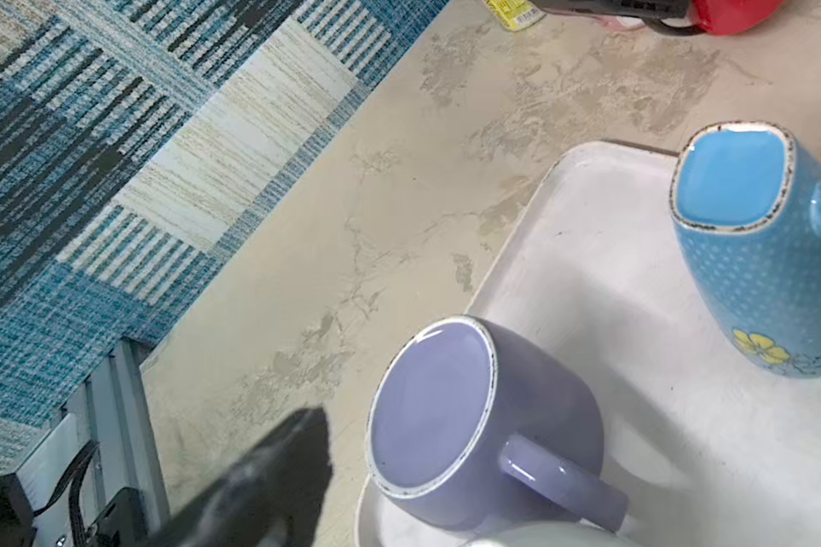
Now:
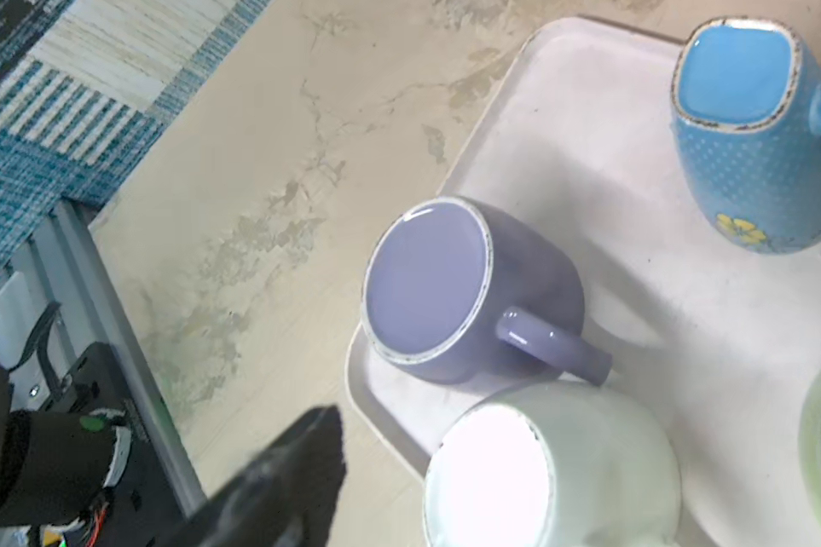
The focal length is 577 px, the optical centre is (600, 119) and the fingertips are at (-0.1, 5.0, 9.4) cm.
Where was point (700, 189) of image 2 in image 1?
[712, 303]
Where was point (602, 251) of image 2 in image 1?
[624, 380]
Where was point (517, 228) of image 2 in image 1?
[533, 353]
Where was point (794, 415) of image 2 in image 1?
out of view
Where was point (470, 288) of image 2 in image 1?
[472, 413]
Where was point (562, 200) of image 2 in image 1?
[583, 325]
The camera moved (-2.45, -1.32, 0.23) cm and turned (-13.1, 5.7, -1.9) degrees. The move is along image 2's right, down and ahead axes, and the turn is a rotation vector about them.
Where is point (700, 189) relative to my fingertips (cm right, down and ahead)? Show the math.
Same point in image 1: (712, 303)
Lens distortion: small
Without the rotation = (712, 303) rotated by (13.1, -5.7, 1.9) degrees = (646, 166)
Disparity in x = 646 - 700 = -54 px
Pixels from centre = 646 - 600 = 46 px
Depth = (focal length * move right - pixels from centre * move ahead) / disparity = (577 * (-2.45) - 46 * 0.23) / (-54) = (-1413.65 - 10.58) / (-54) = -1424.23 / (-54) = 26.4 cm
Right of the camera ≈ 4.6 cm
Down from the camera ≈ 3.0 cm
Offset = (right, down, depth) - fingertips = (4.6, 3.0, 26.4) - (-0.1, 5.0, 9.4) = (4.7, -2.0, 17.0) cm
Between the fingers? no
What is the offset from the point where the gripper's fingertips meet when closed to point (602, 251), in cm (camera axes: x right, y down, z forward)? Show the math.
Same point in image 1: (624, 380)
Lens distortion: small
Without the rotation = (624, 380) rotated by (13.1, -5.7, 1.9) degrees = (561, 234)
Disparity in x = 561 - 602 = -41 px
Pixels from centre = 561 - 600 = -39 px
Depth = (focal length * move right - pixels from centre * move ahead) / disparity = (577 * (-2.45) - (-39) * 0.23) / (-41) = (-1413.65 - (-8.97)) / (-41) = -1404.68 / (-41) = 34.3 cm
Right of the camera ≈ 0.1 cm
Down from the camera ≈ 7.3 cm
Offset = (right, down, depth) - fingertips = (0.1, 7.3, 34.3) - (-0.1, 5.0, 9.4) = (0.2, 2.3, 24.9) cm
Between the fingers? no
